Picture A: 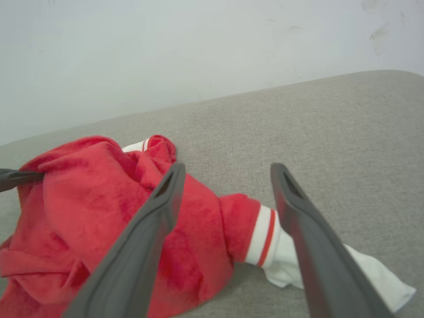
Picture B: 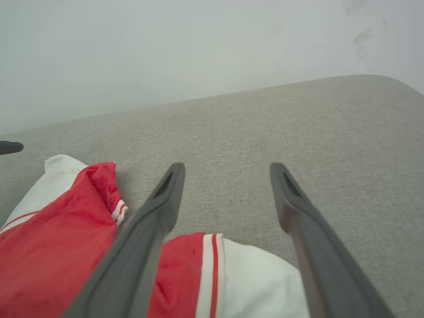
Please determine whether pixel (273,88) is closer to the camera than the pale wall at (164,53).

Yes

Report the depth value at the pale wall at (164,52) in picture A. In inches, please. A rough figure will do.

22

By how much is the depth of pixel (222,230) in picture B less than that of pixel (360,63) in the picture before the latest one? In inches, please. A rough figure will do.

13

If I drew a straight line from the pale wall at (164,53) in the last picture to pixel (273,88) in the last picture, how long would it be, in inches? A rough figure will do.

12

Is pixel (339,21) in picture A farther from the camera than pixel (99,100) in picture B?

No

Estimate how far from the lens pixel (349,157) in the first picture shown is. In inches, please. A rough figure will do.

9

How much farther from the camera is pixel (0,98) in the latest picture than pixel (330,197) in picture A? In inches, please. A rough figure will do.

17

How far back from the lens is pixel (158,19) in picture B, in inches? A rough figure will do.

19

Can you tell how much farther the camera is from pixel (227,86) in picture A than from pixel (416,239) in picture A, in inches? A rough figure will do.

17

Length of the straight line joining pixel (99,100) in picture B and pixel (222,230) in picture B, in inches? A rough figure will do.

23

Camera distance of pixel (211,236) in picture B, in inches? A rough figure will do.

7

